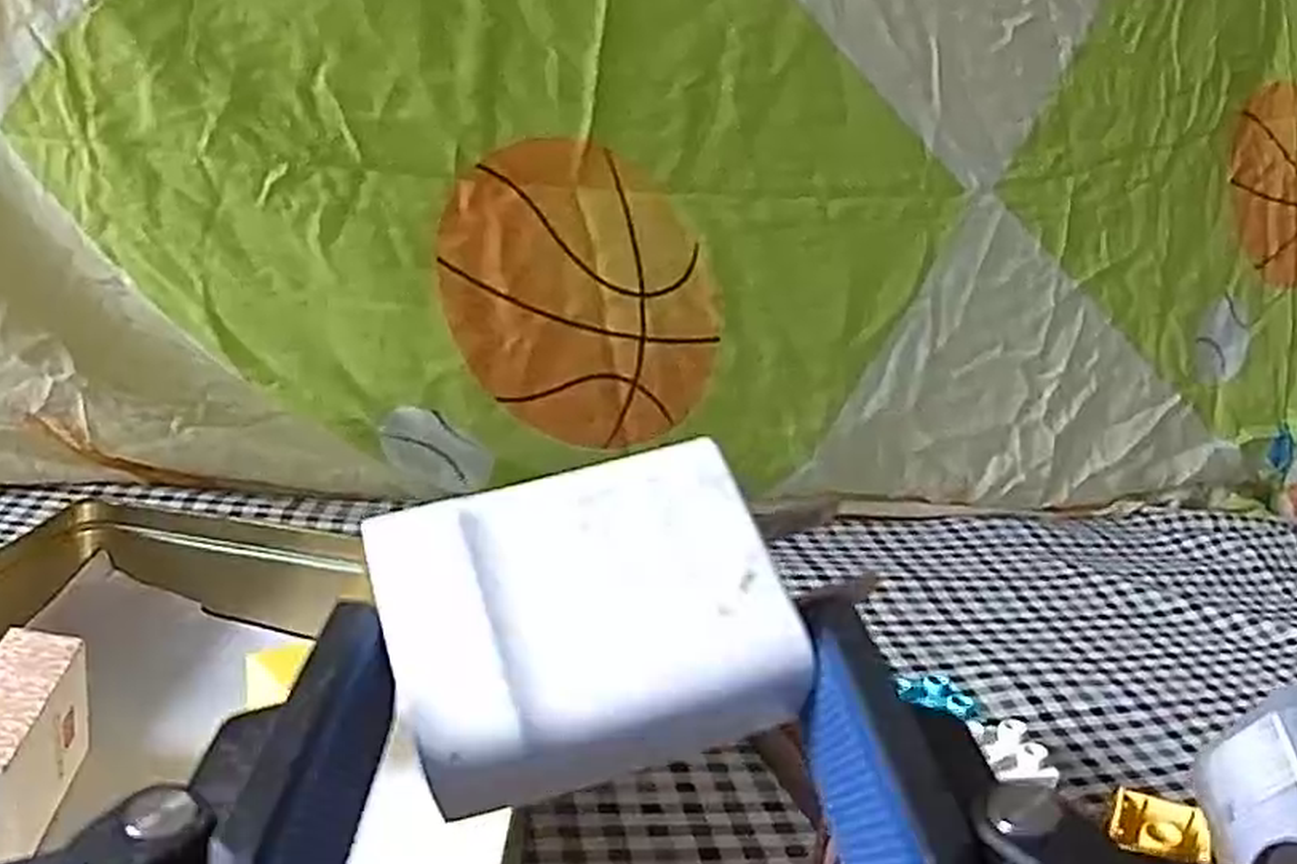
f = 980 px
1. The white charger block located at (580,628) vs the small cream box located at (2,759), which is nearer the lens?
the white charger block
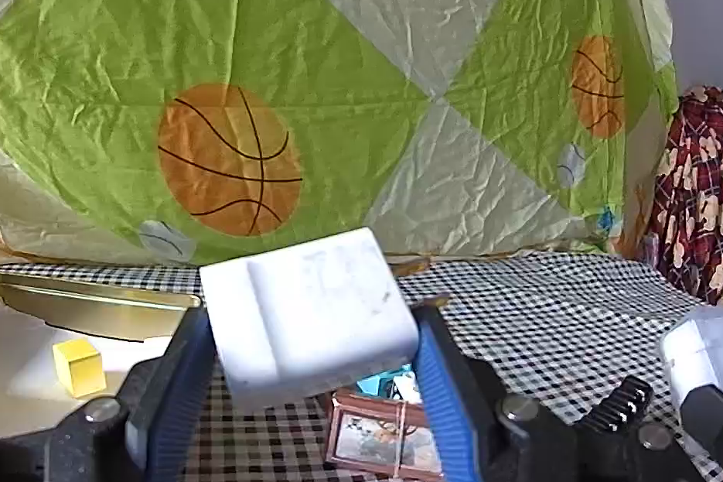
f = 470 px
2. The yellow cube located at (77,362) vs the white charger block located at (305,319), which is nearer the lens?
the white charger block
